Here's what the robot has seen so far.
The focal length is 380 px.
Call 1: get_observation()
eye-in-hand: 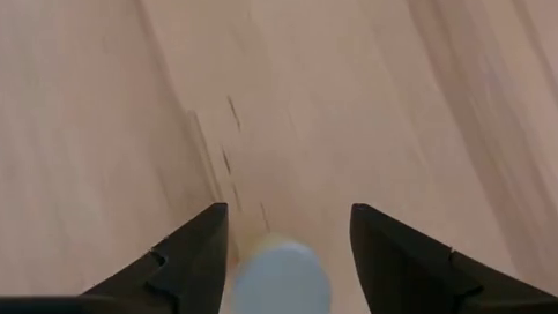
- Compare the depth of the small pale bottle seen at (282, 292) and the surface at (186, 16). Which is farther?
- The surface at (186, 16).
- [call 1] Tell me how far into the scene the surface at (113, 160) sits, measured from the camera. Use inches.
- 6 inches.
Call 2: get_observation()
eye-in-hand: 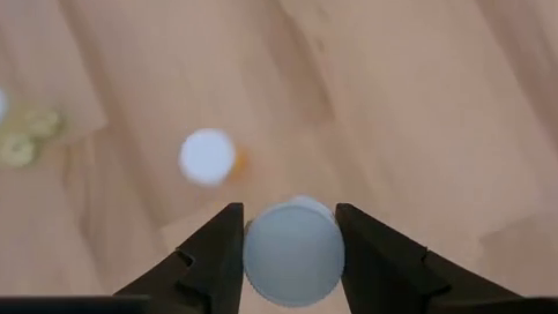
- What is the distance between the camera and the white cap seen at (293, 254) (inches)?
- 4 inches.
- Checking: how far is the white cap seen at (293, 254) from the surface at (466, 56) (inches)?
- 8 inches.
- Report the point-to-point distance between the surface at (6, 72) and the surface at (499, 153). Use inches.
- 13 inches.
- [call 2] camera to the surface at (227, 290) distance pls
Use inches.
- 3 inches.
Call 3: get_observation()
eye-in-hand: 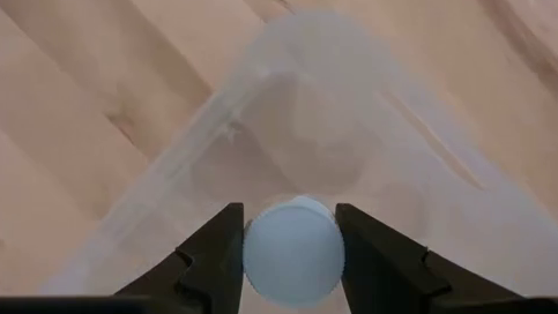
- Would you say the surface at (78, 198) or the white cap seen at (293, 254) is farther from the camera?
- The surface at (78, 198).
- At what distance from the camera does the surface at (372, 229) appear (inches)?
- 3 inches.
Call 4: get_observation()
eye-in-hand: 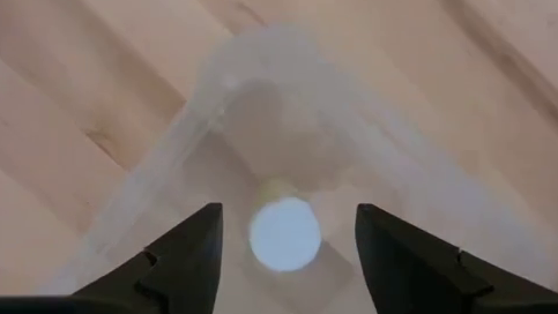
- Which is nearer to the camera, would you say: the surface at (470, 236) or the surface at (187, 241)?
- The surface at (187, 241).
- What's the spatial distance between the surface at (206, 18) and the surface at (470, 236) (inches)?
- 7 inches.
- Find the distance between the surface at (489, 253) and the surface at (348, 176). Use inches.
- 4 inches.
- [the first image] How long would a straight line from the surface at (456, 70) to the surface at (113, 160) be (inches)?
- 6 inches.
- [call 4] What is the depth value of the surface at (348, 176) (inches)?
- 8 inches.
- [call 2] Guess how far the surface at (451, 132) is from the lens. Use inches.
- 10 inches.
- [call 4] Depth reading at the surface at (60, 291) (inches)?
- 8 inches.
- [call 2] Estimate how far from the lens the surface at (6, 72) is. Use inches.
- 10 inches.
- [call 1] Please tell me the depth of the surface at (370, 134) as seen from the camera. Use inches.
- 7 inches.
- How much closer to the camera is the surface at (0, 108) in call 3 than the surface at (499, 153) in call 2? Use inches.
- 2 inches.
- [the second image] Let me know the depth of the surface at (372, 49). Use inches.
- 10 inches.
